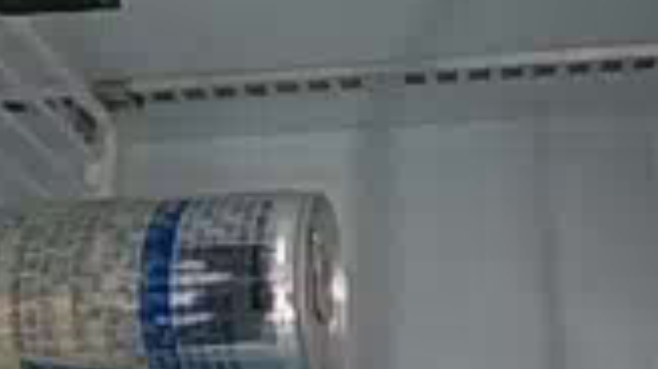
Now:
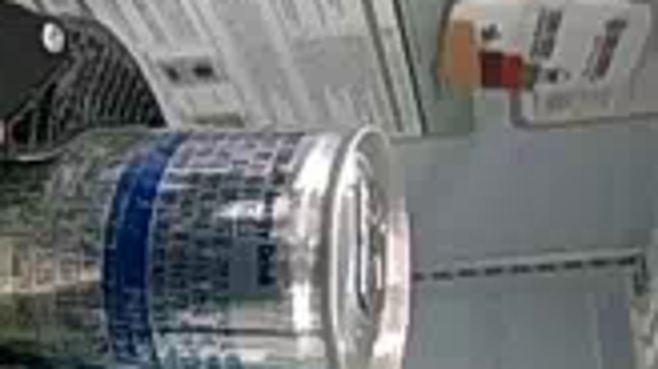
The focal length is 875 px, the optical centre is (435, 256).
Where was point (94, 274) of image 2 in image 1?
moved
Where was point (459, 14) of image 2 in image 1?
out of view
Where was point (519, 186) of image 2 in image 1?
out of view
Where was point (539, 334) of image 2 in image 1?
[595, 160]
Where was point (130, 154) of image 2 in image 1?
moved
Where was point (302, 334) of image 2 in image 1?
moved
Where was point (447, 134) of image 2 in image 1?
out of view
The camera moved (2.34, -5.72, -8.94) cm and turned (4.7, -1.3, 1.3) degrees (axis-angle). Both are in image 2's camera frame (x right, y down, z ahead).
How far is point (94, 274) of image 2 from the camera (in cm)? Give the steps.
Match in image 1: it moved, so can't triangulate
Estimated depth ≈ 14.6 cm
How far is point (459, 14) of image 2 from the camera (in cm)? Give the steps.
Match in image 1: out of view, so can't triangulate
Estimated depth ≈ 28.4 cm
